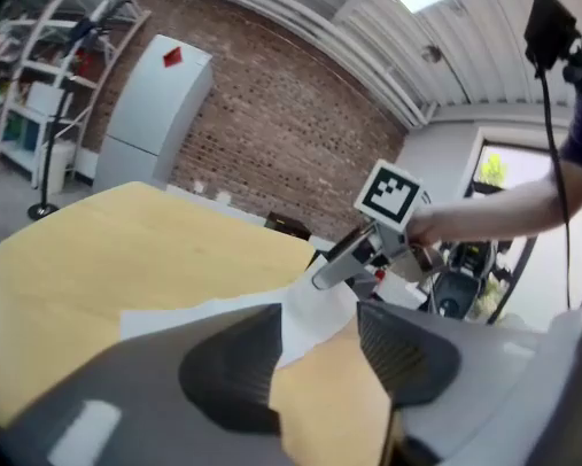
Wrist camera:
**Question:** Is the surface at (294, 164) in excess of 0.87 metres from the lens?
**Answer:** Yes

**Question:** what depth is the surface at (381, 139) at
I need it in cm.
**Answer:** Roughly 205.1 centimetres.

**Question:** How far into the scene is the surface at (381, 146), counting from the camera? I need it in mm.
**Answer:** Approximately 2093 millimetres.

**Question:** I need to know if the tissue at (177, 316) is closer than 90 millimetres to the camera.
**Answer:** No

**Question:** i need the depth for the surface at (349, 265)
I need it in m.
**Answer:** Maybe 0.227 metres.

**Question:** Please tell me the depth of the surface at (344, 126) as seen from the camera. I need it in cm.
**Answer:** The depth is 187.3 centimetres.

